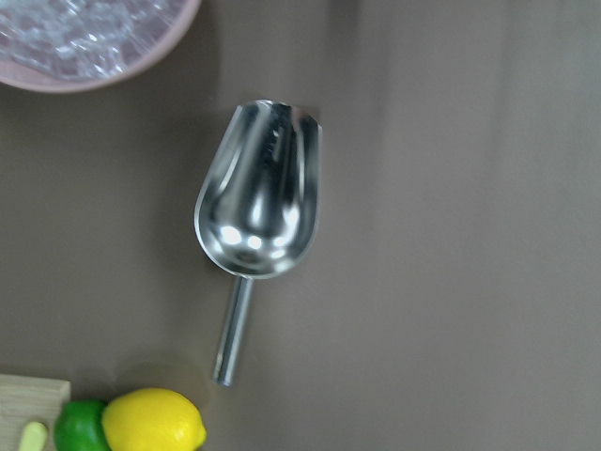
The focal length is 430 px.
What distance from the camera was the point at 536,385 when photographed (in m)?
0.425

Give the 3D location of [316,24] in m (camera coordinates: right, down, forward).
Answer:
(0.013, -0.167, 0.363)

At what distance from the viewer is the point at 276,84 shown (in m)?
0.372

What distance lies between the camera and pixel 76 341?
413 mm

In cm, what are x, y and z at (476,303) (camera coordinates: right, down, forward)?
(16.5, 7.4, 40.9)

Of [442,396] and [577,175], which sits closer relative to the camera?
[577,175]

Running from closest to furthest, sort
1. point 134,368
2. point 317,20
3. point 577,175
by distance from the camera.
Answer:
point 317,20 < point 577,175 < point 134,368

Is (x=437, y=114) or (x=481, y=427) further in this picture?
(x=481, y=427)

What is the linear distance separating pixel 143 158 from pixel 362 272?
0.731ft

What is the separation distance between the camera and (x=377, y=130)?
380mm

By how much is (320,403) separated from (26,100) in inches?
15.17

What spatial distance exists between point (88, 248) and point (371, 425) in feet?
1.050

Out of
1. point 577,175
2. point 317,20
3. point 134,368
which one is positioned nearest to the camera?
point 317,20

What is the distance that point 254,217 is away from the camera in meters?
0.356

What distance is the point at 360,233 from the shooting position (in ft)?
1.300

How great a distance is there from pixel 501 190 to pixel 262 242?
21.9 centimetres

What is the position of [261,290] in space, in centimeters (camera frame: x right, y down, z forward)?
(-3.8, 6.2, 40.6)

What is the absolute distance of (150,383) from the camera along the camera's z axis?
42.2 cm

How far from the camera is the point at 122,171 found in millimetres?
384

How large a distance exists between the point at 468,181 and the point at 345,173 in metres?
0.110

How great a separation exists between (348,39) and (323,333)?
264 mm

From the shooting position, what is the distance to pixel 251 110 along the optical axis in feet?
1.169
